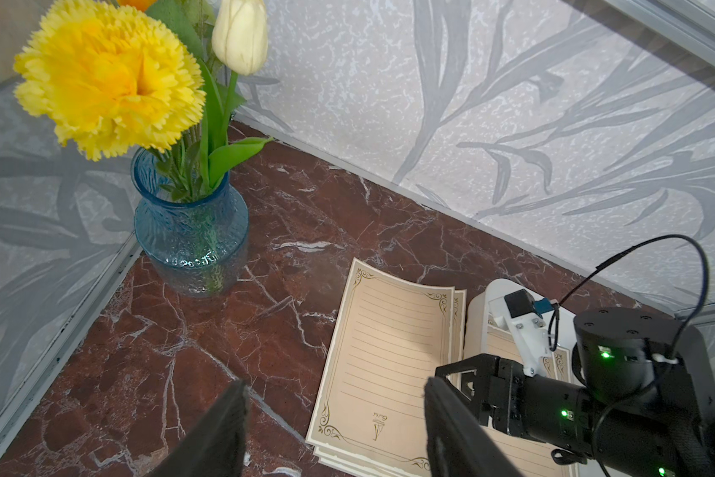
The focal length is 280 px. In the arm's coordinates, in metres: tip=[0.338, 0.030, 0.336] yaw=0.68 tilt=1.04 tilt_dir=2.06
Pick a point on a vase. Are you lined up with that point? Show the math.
Vase: at (193, 236)
Going straight down, the gripper lands at: (261, 408)
Error right in the picture ~ -0.097 m
Error up in the picture ~ 0.141 m
Picture right, in the arm's axes = (cos(yaw), sin(yaw)) = (cos(0.68), sin(0.68)) = (0.778, 0.629)
Picture up, in the arm's axes = (-sin(yaw), cos(yaw)) = (-0.629, 0.778)
Move = error right * picture right + error up * picture up = -0.097 * (0.778, 0.629) + 0.141 * (-0.629, 0.778) = (-0.164, 0.049) m
Goal = tip + move = (0.338, 0.030) + (-0.164, 0.049) = (0.174, 0.079) m
Length of the move = sqrt((-0.164)**2 + 0.049**2) = 0.171 m
Lined up (within 0.02 m)? 0.171 >= 0.02, so no
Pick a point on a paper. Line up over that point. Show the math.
Paper: at (390, 345)
Going straight down, the gripper lands at: (261, 408)
Error right in the picture ~ 0.188 m
Error up in the picture ~ 0.080 m
Picture right, in the arm's axes = (cos(yaw), sin(yaw)) = (cos(0.68), sin(0.68)) = (0.778, 0.629)
Picture up, in the arm's axes = (-sin(yaw), cos(yaw)) = (-0.629, 0.778)
Move = error right * picture right + error up * picture up = 0.188 * (0.778, 0.629) + 0.080 * (-0.629, 0.778) = (0.096, 0.180) m
Goal = tip + move = (0.338, 0.030) + (0.096, 0.180) = (0.434, 0.210) m
Length of the move = sqrt(0.096**2 + 0.180**2) = 0.204 m
Lined up to begin with (within 0.02 m)? 0.204 >= 0.02, so no
